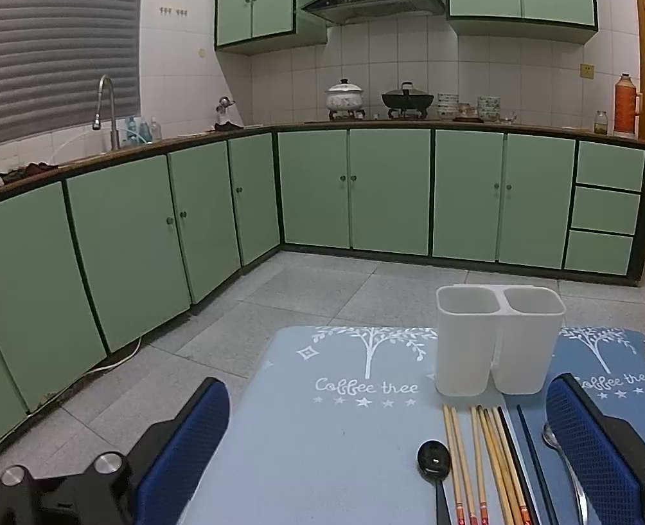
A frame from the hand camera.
1. Estimate the true distance between the spot at (316, 144) and the spot at (334, 423). A rough figure will do.
About 1.9m apart.
2. Find the distance between the spot at (442, 62) and the spot at (458, 269). A rough figure will do.
roughly 1.3m
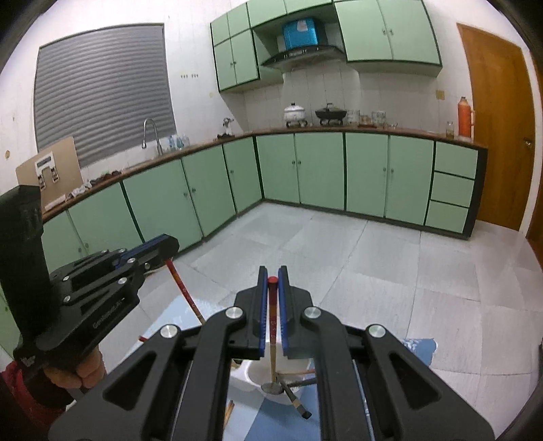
3. Estimate the true distance between the spot at (280, 238) and the spot at (197, 132). A rough figure will do.
About 1.5m apart.
4. Find the distance between the spot at (285, 177) and the spot at (237, 124). A rough figure will do.
roughly 1.1m
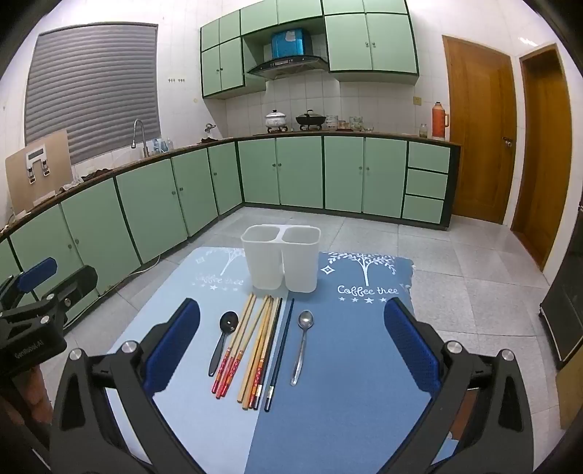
5. Estimate the true distance between the spot at (366, 90) and the spot at (207, 217). A rough figure will do.
About 2.0m apart.
6. Find the distance between the spot at (234, 149) and the spot at (222, 413). A rough figure will do.
roughly 2.3m
